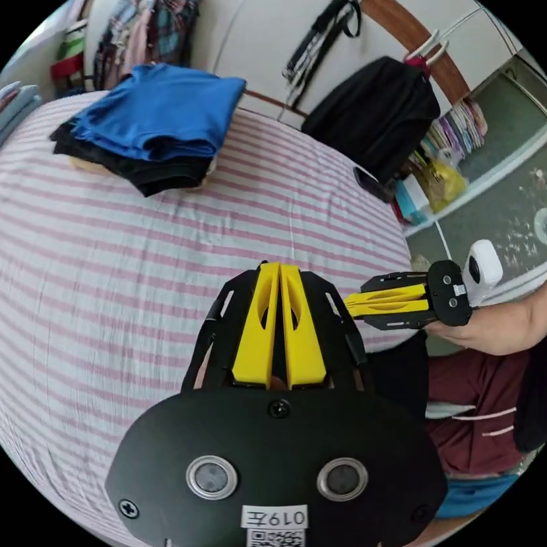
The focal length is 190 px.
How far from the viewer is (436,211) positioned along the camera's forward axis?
1.433m

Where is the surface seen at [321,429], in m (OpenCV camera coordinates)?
(0.014, 0.046, 0.042)

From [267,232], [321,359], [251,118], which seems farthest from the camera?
[251,118]

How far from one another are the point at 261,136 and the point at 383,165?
46.28 inches

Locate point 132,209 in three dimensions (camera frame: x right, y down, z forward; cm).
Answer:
(-24.0, -10.7, 24.9)

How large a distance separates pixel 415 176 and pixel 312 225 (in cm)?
215.3

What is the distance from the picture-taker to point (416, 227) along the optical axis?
1.704 m

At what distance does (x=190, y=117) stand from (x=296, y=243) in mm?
294

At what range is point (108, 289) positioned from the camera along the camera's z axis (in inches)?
8.09

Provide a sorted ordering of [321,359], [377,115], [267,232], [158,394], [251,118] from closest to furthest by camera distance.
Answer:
[321,359] → [158,394] → [267,232] → [251,118] → [377,115]

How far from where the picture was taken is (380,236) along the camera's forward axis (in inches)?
20.19

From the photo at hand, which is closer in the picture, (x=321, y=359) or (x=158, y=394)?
(x=321, y=359)

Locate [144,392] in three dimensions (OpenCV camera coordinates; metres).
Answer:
(-0.177, 0.166, 0.186)

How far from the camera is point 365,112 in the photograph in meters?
0.813

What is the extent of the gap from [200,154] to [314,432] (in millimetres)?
301

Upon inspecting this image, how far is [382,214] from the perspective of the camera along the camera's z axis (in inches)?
22.54

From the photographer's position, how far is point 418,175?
4.982ft

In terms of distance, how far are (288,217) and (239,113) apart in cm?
39.5

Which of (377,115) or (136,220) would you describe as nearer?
(136,220)

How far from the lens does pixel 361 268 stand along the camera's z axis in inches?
16.75

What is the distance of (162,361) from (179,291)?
10.4cm

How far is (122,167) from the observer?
18.6 cm

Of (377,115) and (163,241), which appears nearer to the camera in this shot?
(163,241)
